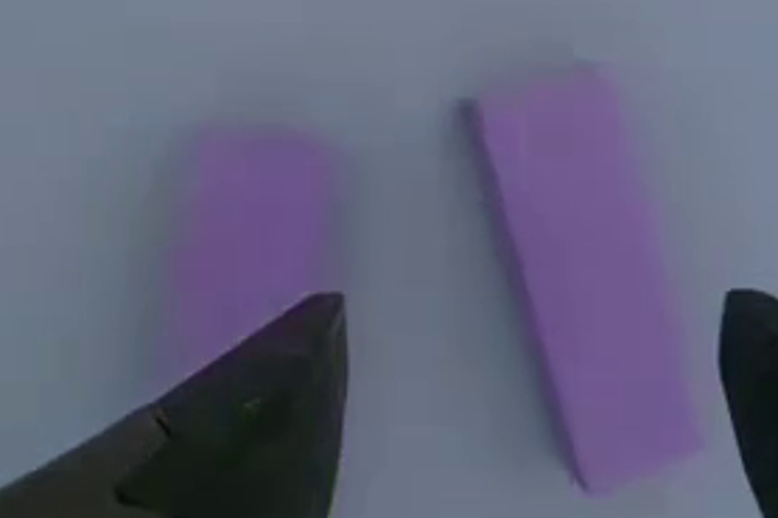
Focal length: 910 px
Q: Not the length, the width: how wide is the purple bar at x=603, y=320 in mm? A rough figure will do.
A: around 29 mm
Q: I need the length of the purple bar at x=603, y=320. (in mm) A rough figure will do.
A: around 82 mm
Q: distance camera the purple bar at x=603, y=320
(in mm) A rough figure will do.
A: around 178 mm
